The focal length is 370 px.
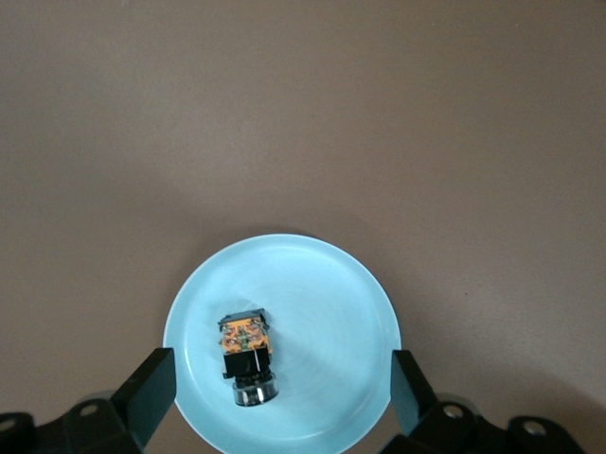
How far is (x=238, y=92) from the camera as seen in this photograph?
0.30 metres

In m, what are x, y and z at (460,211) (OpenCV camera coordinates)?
(0.129, -0.016, 0.306)

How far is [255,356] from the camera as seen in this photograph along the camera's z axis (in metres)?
0.27

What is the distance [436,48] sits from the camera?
0.30 m

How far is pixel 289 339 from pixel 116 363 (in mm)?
147

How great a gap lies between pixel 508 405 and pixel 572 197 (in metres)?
0.19

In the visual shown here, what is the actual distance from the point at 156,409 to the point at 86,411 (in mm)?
34

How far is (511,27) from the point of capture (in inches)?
11.84

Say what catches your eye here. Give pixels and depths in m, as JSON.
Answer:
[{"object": "switch", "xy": [246, 348], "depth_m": 0.274}, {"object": "plate", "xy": [332, 312], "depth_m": 0.301}]

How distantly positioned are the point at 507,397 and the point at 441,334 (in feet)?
0.26

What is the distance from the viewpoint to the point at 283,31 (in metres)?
0.30

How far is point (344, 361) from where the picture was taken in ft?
0.99

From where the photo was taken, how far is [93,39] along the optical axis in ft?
0.97

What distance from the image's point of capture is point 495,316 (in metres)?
0.31

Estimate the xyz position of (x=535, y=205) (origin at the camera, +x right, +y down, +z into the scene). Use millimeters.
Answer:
(193, -21, 307)
